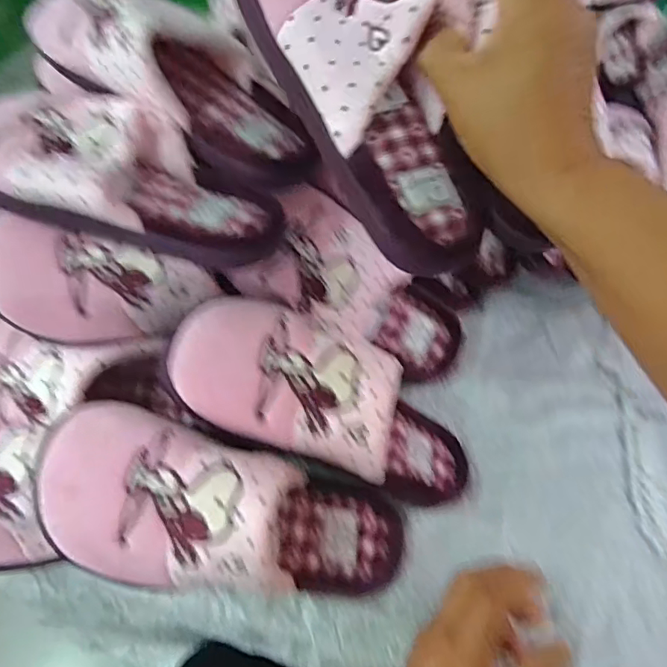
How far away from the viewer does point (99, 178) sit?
1.029ft

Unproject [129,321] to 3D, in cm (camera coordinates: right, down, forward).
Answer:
(-14.3, -0.9, 37.2)

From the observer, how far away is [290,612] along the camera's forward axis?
14.44 inches

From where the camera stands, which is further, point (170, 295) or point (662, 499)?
point (662, 499)

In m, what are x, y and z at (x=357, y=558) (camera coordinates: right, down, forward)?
(0.017, 0.158, 0.372)

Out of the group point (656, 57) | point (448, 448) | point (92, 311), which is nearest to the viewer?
point (92, 311)

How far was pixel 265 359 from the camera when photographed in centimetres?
34.0

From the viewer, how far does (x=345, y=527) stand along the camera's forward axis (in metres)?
0.377

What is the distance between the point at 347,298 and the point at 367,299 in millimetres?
18

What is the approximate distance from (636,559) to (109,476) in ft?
1.258

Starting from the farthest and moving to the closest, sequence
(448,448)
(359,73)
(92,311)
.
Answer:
(448,448), (92,311), (359,73)

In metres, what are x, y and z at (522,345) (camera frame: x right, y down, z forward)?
(0.185, 0.011, 0.518)

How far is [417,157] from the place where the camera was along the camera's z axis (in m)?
0.299

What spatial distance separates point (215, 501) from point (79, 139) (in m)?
0.254

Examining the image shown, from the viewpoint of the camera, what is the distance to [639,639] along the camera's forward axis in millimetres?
372

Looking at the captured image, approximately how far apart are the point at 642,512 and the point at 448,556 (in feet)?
0.544

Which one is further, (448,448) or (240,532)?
(448,448)

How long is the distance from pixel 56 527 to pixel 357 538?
0.638ft

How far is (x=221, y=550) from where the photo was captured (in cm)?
29.6

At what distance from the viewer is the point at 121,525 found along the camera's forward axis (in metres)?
0.298

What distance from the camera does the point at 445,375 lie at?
486mm

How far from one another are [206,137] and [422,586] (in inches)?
13.84

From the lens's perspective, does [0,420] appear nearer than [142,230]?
No
